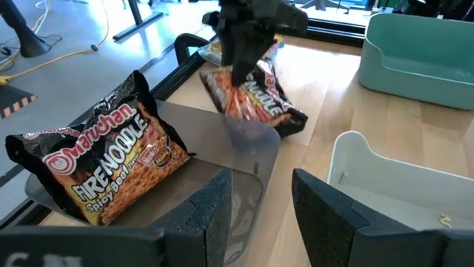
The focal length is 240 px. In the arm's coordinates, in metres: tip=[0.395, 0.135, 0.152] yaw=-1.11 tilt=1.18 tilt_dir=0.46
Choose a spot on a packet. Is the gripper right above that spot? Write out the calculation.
Packet: pixel (99, 160)
Going straight down, the gripper lands: below the image
Offset right in the image ≈ -0.136 m
Offset up in the image ≈ 0.074 m
Image right, in the arm's axes = (cos(yaw), sin(yaw)) = (cos(-1.11), sin(-1.11)) = (0.445, -0.896)
Image up, in the arm's axes = (-sin(yaw), cos(yaw)) = (0.896, 0.445)
Move = offset right · image right + offset up · image up = -0.136 · (0.445, -0.896) + 0.074 · (0.896, 0.445) = (0.006, 0.155) m
Target = tip + move = (0.395, 0.135) + (0.006, 0.155) = (0.401, 0.290) m
Distance to move = √(0.006² + 0.155²) = 0.155 m
Lined up (within 0.02 m)? 0.155 ≥ 0.02, so no
